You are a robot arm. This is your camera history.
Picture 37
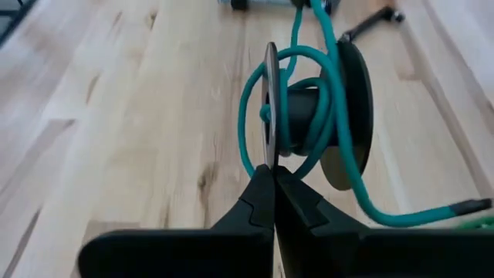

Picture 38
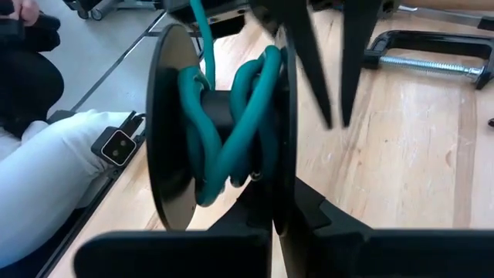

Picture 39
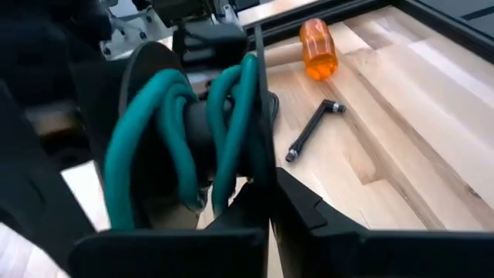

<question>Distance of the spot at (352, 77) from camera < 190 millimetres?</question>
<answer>no</answer>
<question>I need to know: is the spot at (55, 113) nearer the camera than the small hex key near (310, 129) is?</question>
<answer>yes</answer>
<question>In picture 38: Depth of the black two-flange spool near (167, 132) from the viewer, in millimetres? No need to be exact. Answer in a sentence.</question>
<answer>That's 87 millimetres.</answer>
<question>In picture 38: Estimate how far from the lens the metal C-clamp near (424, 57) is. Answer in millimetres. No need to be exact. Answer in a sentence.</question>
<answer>The camera is 335 millimetres from the metal C-clamp near (424, 57).</answer>
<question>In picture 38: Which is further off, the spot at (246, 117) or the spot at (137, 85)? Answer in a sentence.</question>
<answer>That's the spot at (137, 85).</answer>
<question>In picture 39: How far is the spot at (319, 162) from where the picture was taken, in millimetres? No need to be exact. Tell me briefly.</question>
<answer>Around 291 millimetres.</answer>
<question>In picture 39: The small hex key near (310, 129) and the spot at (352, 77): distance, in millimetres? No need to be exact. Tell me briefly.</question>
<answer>Straight line: 122 millimetres.</answer>
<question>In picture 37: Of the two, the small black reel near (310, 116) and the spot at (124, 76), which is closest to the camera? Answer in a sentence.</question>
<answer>The small black reel near (310, 116) sits closer.</answer>
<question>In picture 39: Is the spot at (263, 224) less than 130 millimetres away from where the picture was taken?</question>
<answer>yes</answer>
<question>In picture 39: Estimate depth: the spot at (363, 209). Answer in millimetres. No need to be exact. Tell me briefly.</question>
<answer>Estimated at 245 millimetres.</answer>
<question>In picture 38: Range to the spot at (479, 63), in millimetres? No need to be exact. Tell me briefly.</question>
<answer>About 303 millimetres.</answer>
